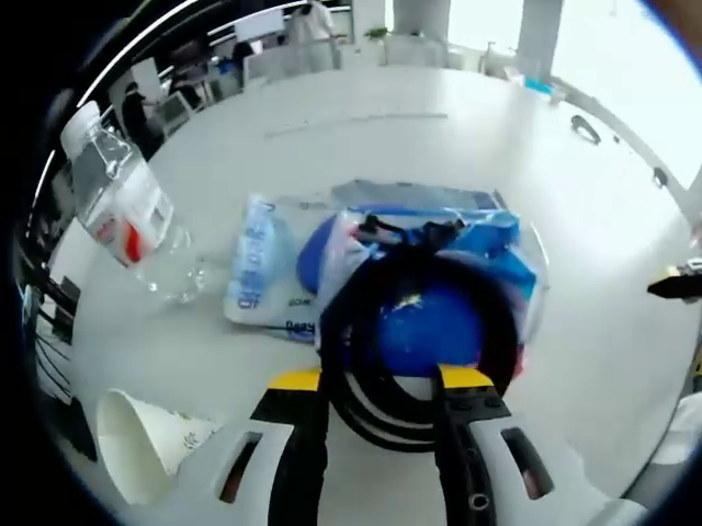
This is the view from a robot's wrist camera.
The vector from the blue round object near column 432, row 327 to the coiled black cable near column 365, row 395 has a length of 5.2 cm.
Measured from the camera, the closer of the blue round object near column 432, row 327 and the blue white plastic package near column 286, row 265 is the blue round object.
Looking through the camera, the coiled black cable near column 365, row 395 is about 11.2 cm away.
